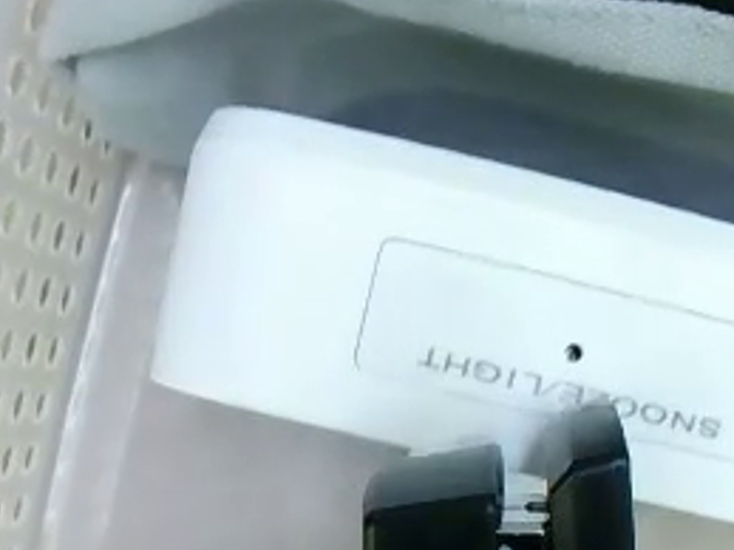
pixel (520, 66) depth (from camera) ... 0.158 m.
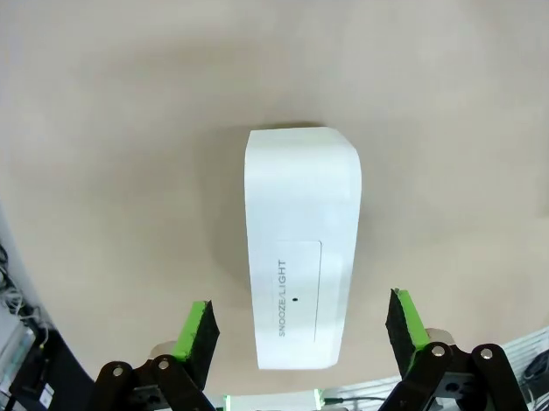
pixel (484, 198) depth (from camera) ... 0.211 m.
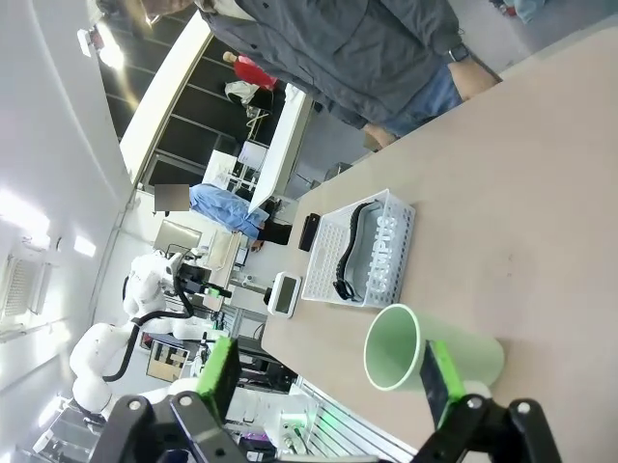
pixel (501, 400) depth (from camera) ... 0.365 m.
